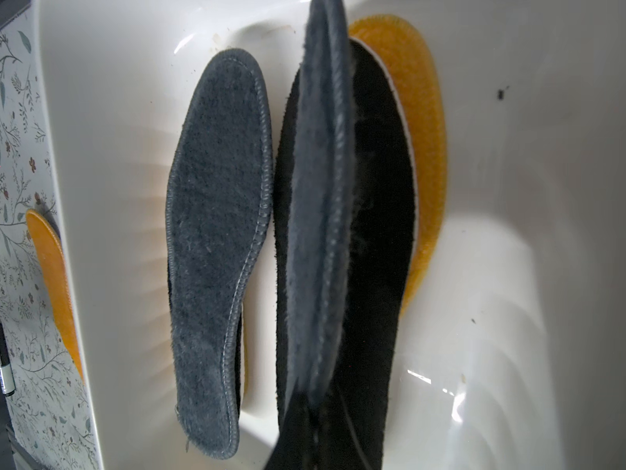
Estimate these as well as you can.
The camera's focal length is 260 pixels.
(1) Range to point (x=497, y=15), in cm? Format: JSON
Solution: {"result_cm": 9.4}
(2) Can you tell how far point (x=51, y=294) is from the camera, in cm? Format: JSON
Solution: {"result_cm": 35.1}
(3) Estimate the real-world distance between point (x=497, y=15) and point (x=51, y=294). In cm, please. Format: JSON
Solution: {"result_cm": 50.4}
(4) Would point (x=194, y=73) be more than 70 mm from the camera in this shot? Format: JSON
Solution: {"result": true}
